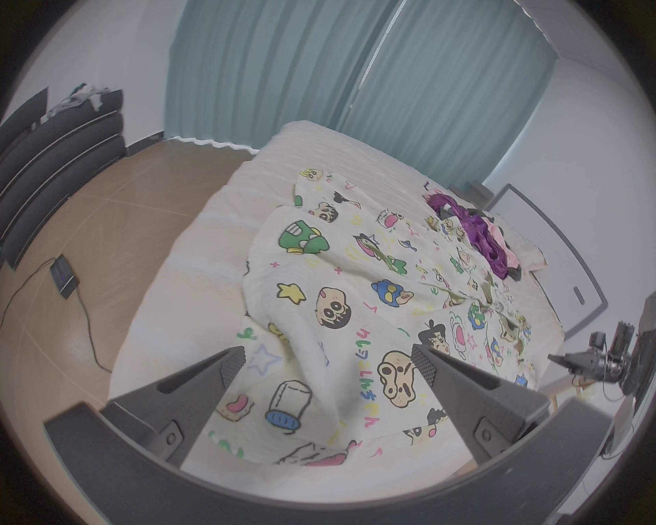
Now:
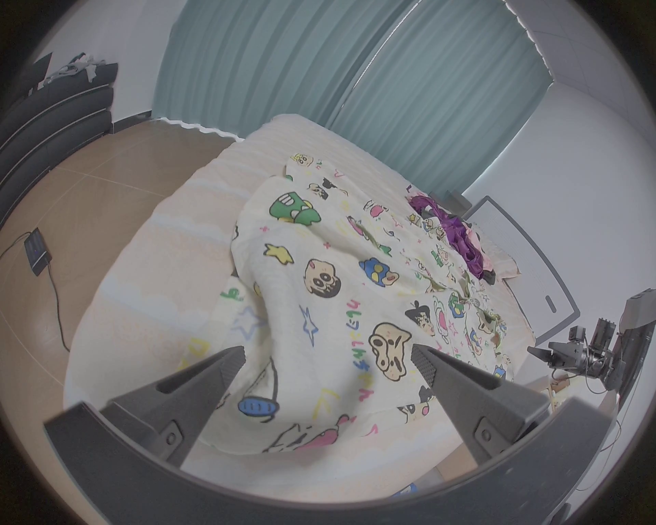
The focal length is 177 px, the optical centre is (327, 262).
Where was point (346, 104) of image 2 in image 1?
[354, 104]
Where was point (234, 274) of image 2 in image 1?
[247, 313]
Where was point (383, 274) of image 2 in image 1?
[397, 293]
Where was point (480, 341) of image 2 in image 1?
[502, 350]
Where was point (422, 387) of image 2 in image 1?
[431, 409]
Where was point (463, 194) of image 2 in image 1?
[484, 183]
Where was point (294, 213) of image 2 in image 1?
[303, 243]
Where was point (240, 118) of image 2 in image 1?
[251, 129]
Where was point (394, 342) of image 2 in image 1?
[403, 369]
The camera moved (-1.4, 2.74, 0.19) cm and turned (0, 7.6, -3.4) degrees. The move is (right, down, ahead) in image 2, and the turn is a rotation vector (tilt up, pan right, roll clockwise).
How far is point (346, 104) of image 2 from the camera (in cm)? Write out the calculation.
Same point in image 1: (354, 104)
Lens distortion: too large to triangulate
Estimated depth ≈ 111.4 cm
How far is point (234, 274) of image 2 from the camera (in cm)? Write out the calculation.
Same point in image 1: (247, 313)
Lens distortion: too large to triangulate
Estimated depth ≈ 11.8 cm
